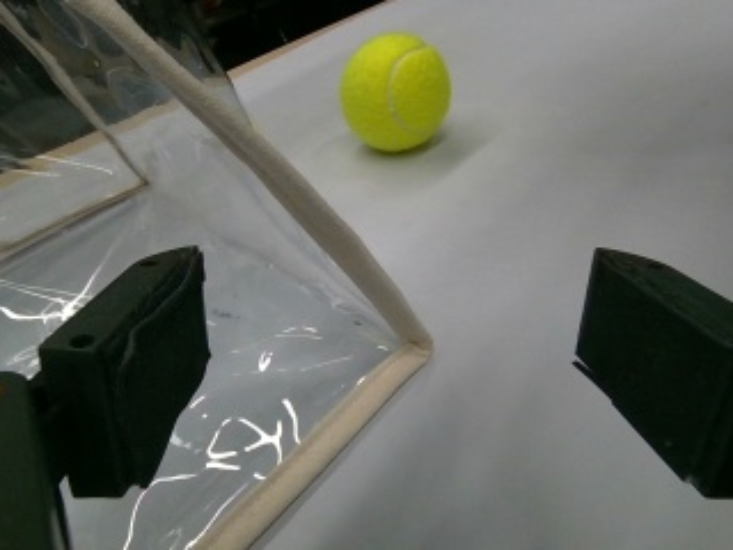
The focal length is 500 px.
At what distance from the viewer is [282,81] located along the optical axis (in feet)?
1.491

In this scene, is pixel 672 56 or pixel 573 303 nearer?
pixel 573 303

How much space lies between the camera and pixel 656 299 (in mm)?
82

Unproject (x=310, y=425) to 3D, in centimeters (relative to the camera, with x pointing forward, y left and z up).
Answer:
(17.5, 2.0, -5.3)

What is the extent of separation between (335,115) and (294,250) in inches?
6.42

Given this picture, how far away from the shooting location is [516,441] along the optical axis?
0.519ft

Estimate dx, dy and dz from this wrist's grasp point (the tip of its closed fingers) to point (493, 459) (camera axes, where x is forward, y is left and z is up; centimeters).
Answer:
(4.3, -3.1, -5.5)

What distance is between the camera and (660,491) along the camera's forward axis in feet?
0.460

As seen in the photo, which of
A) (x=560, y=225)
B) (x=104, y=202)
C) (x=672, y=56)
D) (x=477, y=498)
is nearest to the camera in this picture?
(x=477, y=498)

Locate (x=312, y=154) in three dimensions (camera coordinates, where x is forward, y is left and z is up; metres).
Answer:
(0.333, 0.036, 0.081)

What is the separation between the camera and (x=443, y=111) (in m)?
0.292

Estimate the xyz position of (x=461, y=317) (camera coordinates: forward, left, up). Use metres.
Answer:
(0.202, -0.039, -0.017)

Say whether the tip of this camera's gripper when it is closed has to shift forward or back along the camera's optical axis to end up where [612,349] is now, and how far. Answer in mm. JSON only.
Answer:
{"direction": "back", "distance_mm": 19}

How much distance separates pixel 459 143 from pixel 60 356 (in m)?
0.282

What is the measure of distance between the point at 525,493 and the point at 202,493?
10.2 centimetres

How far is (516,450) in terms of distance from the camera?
15.6 centimetres

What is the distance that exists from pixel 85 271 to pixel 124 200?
7.3 centimetres

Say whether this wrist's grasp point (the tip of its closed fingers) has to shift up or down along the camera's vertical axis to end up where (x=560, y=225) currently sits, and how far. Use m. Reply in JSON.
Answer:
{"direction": "up", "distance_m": 0.025}

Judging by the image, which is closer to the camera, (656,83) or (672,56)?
(656,83)

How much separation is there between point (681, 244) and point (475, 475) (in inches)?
5.60

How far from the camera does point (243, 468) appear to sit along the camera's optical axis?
16.5 centimetres

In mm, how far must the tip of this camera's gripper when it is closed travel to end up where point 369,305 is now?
103

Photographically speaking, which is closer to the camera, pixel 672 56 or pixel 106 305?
pixel 106 305

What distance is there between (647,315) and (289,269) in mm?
180

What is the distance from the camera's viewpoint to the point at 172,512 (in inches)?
6.18

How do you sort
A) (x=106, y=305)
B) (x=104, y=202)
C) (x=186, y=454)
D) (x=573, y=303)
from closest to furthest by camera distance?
(x=106, y=305) < (x=186, y=454) < (x=573, y=303) < (x=104, y=202)

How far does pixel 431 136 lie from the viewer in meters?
0.326
